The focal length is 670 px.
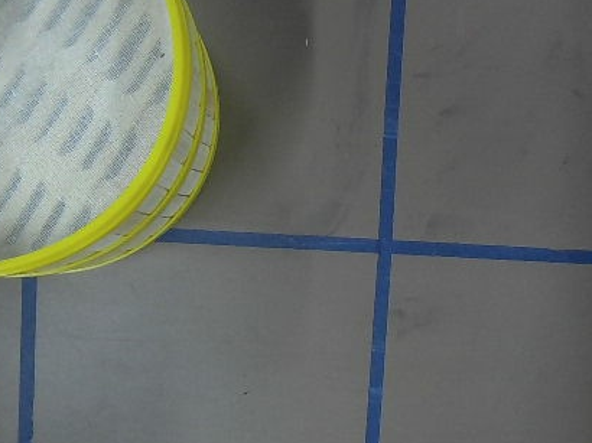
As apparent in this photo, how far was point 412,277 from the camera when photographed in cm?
46.3

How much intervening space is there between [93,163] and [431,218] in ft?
0.73

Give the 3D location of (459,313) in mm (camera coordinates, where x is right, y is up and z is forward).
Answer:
(116, -65, 462)

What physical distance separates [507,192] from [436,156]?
5.6cm

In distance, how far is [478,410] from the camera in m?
0.46

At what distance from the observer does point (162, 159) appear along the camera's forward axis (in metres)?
0.34

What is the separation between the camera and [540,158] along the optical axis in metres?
0.46

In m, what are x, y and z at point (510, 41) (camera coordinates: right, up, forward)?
(0.148, 0.125, 0.458)

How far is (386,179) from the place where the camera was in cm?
46.3

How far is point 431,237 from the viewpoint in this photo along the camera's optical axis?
46.2cm

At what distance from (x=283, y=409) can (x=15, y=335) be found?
7.57 inches

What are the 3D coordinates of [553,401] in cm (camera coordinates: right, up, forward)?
(18.5, -13.0, 46.0)

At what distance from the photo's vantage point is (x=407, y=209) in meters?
0.46

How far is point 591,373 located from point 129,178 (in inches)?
13.39

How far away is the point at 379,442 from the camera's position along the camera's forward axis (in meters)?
0.47

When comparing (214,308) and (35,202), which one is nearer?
(35,202)

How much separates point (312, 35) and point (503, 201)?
0.17 metres

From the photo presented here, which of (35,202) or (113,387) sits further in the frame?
(113,387)

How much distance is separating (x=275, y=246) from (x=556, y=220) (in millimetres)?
199

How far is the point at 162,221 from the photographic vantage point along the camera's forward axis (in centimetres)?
42.9
